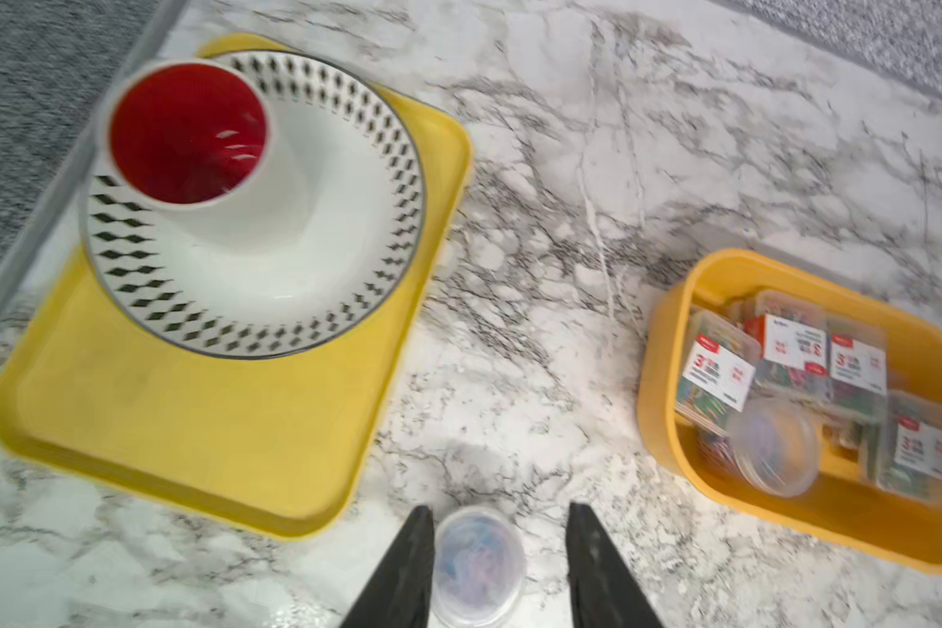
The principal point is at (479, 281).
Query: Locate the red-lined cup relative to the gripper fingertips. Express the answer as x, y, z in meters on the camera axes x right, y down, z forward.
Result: [-0.184, -0.139, 0.147]
